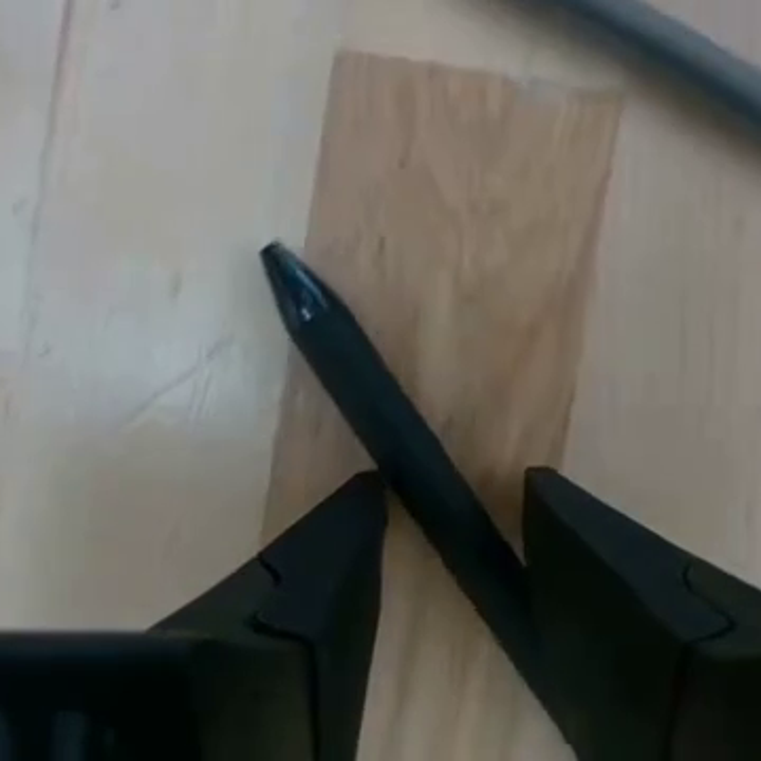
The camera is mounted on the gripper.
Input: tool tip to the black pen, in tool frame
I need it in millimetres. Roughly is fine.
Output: 13 left, 23 up, 13 back
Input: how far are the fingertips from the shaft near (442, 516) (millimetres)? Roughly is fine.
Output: 18
